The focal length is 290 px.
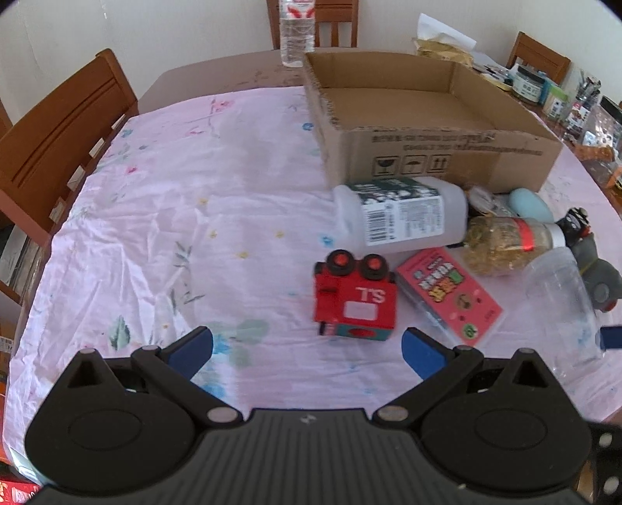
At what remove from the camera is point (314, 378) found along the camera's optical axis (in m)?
0.163

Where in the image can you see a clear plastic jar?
[560, 295]

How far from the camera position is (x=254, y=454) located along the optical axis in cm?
4.6

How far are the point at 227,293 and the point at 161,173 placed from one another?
177mm

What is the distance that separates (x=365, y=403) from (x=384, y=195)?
0.126 meters

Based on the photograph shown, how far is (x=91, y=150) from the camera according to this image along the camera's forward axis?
1.272 feet

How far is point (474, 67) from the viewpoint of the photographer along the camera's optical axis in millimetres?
528

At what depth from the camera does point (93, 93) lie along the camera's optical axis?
359 mm

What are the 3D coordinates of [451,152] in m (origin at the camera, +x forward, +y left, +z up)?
(0.199, -0.113, 0.086)

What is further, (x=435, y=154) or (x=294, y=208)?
(x=294, y=208)

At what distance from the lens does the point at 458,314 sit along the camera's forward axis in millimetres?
173

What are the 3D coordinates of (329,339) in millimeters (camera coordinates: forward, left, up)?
(177, -13, -49)

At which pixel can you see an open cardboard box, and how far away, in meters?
(439, 155), 0.201 meters

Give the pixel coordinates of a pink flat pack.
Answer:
(448, 293)

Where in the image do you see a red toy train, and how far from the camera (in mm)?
(356, 301), 163 mm

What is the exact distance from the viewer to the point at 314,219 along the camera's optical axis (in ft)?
0.765

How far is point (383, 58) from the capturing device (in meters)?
0.332

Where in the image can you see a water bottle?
(297, 30)

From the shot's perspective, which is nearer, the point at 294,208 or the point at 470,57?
the point at 294,208

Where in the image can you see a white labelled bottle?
(400, 217)

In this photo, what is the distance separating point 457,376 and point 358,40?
4.614 ft

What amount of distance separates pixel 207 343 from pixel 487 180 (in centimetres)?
26.4
